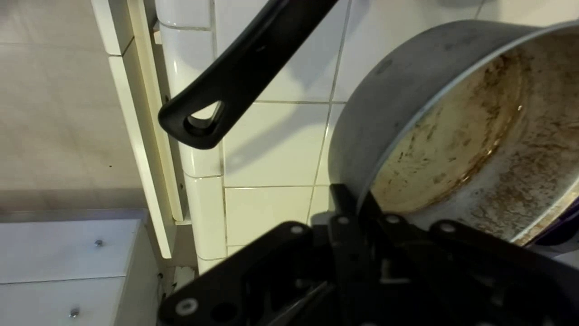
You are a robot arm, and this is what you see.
Question: Report the depth value at the spot at pixel column 96, row 88. I need it in m. No need to be exact. Reply in plain English.
Answer: The spot at pixel column 96, row 88 lies at roughly 1.3 m from the camera.

Question: what is distance of the spot at pixel column 121, row 207 to the camera
I need it in m. No need to be exact. Reply in plain English.
Answer: Relative to the camera, the spot at pixel column 121, row 207 sits at a depth of 1.7 m.

Question: Is the spot at pixel column 41, row 64 or is the spot at pixel column 358, row 289 the farther one from the camera? Reply in plain English.
Answer: Between the spot at pixel column 41, row 64 and the spot at pixel column 358, row 289, the more distant from the lens is the spot at pixel column 41, row 64.

Question: Of the spot at pixel column 438, row 66 and the spot at pixel column 74, row 258, which is a longer way from the camera? Reply in plain English.
Answer: Comparing the spot at pixel column 438, row 66 with the spot at pixel column 74, row 258, the object at greater depth is the spot at pixel column 74, row 258.

Question: depth from camera for the spot at pixel column 99, row 59
I need it in m. No need to be exact. Reply in plain English.
Answer: From the viewpoint of this photo, the spot at pixel column 99, row 59 is 1.2 m away.

Question: The spot at pixel column 41, row 64 to the spot at pixel column 358, row 289, how far (m)? No need to be exact. Reply in plain English.
Answer: From the spot at pixel column 41, row 64 to the spot at pixel column 358, row 289 it is 1.5 m.

Question: how far away is the spot at pixel column 121, row 207 from the spot at pixel column 96, row 88
I need it in m. No need to be exact. Reply in plain English.
Answer: Going straight from the spot at pixel column 96, row 88 to the spot at pixel column 121, row 207 covers 0.7 m.

